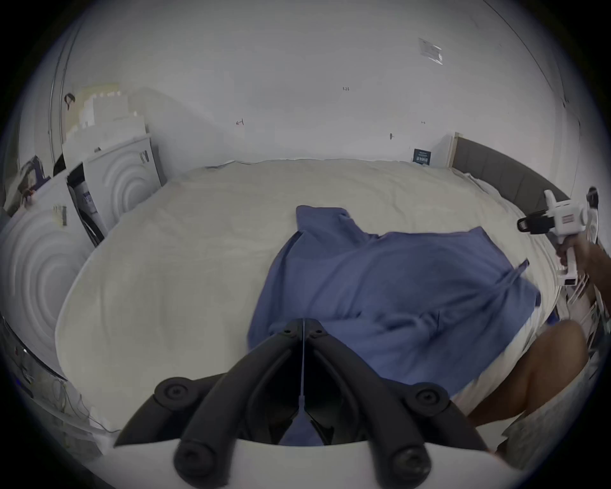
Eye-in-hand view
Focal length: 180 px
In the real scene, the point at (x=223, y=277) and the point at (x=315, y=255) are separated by 0.170 metres, point to point.
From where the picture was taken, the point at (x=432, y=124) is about 0.919 metres away.
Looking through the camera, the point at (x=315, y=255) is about 0.324 metres away.
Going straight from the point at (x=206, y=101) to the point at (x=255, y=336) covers 1.231 metres.
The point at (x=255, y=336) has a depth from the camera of 0.208 metres.
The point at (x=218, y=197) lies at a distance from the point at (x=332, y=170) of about 0.496 metres.
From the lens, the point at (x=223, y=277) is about 0.291 metres away.
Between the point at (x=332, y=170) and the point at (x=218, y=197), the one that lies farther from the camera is the point at (x=332, y=170).
